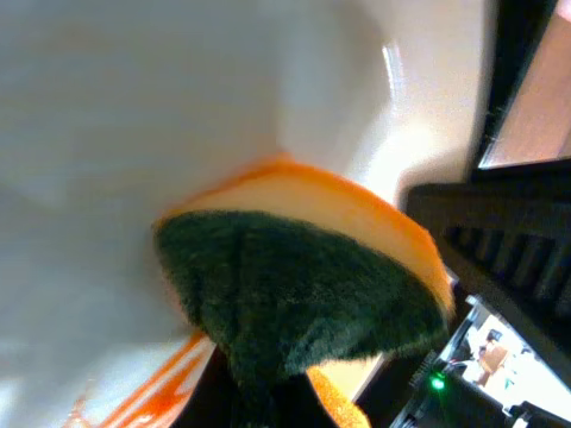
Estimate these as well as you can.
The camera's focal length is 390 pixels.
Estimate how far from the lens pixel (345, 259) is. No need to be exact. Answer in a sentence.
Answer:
Relative to the camera, pixel (345, 259) sits at a depth of 3 in.
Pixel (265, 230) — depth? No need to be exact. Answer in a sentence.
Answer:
The distance between the camera and pixel (265, 230) comes out to 3 in.
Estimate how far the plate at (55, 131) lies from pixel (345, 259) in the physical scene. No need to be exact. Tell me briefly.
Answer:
Straight-line distance, pixel (345, 259) to the plate at (55, 131): 2 in.
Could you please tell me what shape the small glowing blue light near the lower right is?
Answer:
The glowing light is green, and it looks roundish.
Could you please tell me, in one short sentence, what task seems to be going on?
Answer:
A white surface with orange-red smears seems to be being wiped clean.
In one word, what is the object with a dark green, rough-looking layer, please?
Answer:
Sponge
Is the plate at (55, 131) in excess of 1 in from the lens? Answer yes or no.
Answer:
yes
